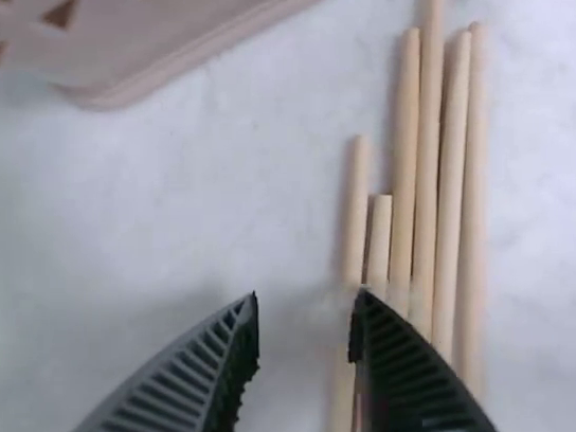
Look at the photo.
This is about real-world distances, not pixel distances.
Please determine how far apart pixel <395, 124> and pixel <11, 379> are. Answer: Estimated: 154 mm.
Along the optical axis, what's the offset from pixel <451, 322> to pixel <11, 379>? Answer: Around 25 mm, I think.
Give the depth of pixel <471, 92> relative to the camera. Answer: 138 mm or so.
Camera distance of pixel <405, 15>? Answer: Roughly 137 mm from the viewpoint.
